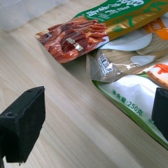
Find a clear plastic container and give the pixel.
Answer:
(15, 10)

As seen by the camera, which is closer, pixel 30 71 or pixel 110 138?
pixel 110 138

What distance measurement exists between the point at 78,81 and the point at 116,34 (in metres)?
0.084

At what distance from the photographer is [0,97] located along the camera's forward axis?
8.44 inches

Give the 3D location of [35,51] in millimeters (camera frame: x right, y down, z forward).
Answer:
(-86, -58, 272)

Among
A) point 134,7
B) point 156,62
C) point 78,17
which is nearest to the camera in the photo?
point 156,62

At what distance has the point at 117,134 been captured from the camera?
165 millimetres

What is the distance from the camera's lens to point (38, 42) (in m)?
0.289

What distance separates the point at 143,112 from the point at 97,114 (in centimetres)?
6.2

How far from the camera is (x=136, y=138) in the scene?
16.1 cm

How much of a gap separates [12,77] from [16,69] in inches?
0.66

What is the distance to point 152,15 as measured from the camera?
0.233 m

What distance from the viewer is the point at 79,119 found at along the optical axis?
7.12 inches

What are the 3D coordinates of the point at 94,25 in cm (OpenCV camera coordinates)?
(1.7, -9.4, 24.4)

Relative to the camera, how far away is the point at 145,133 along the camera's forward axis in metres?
0.163

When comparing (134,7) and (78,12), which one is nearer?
(134,7)

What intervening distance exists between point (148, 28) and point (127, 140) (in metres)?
0.174

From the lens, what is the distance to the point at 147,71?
15.1 cm
